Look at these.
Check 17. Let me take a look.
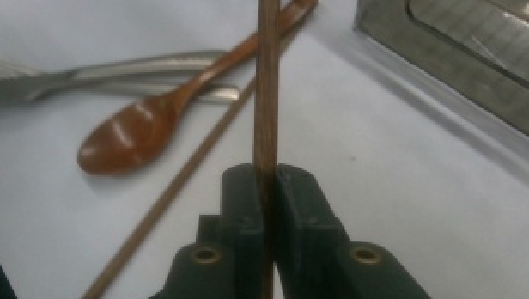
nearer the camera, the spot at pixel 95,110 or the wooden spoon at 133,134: The wooden spoon at 133,134.
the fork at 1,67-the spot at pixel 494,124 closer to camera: The spot at pixel 494,124.
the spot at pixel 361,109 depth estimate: 227 millimetres.
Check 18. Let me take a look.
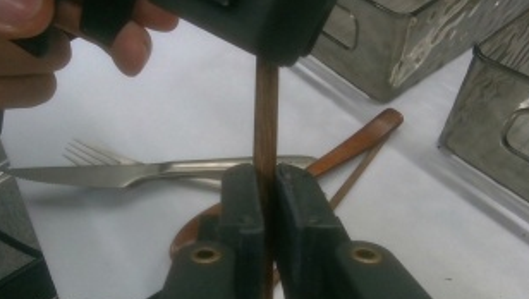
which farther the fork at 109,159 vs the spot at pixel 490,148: The fork at 109,159.
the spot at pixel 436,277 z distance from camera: 212 millimetres.
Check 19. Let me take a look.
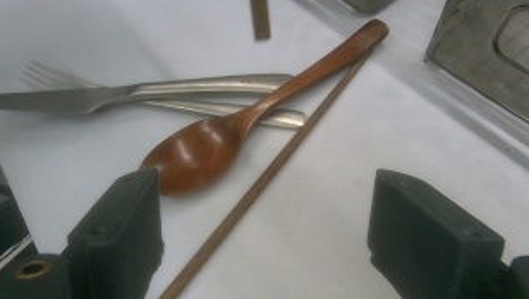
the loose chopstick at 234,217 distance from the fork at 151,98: 100 millimetres.
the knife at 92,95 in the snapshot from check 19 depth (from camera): 242 millimetres.
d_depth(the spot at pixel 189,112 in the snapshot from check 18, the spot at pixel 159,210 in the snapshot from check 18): 55 millimetres.
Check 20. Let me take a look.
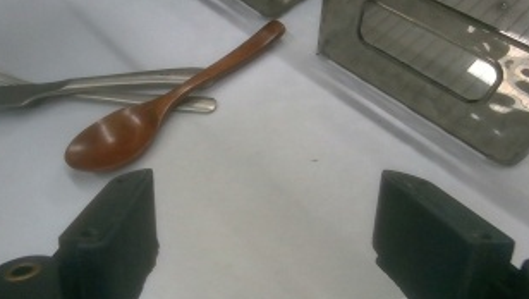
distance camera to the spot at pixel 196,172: 235 millimetres.
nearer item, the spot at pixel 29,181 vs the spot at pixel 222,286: The spot at pixel 222,286.
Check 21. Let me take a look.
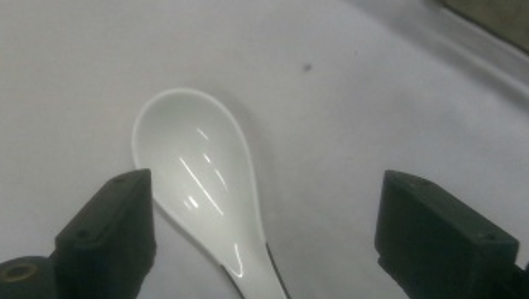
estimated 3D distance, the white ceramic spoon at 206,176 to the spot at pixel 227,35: 68 millimetres.
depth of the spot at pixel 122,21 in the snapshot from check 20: 317 millimetres.
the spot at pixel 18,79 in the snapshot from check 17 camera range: 241 millimetres.
